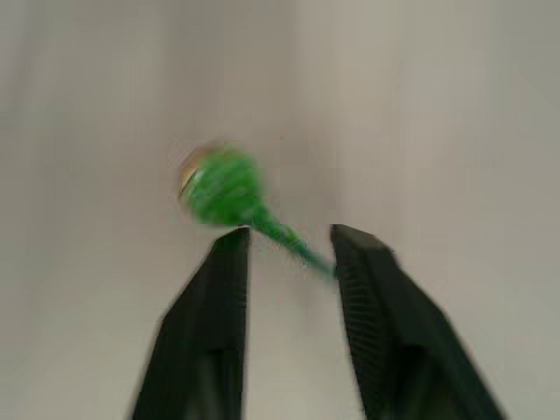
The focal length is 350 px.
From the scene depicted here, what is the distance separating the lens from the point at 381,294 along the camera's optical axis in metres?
0.066

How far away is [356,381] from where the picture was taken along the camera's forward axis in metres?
0.076

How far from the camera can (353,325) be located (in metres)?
0.078

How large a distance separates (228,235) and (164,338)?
2.9cm

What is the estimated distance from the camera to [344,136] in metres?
0.115

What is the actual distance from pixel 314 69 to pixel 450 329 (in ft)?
0.303

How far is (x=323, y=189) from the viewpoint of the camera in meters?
0.110

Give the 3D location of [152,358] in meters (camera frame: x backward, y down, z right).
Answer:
(-0.063, 0.027, -0.022)

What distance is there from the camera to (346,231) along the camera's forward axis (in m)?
0.087

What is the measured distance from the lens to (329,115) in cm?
11.6

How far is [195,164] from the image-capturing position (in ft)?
0.338

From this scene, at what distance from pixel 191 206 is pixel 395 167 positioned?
0.067 metres

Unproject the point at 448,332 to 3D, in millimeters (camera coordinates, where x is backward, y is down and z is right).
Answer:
(-63, 23, 32)

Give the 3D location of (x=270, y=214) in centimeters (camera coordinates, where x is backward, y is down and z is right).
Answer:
(-10.5, 0.2, -0.1)

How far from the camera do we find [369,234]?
86mm

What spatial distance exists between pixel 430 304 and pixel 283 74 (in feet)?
0.288

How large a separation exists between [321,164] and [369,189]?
0.68 inches
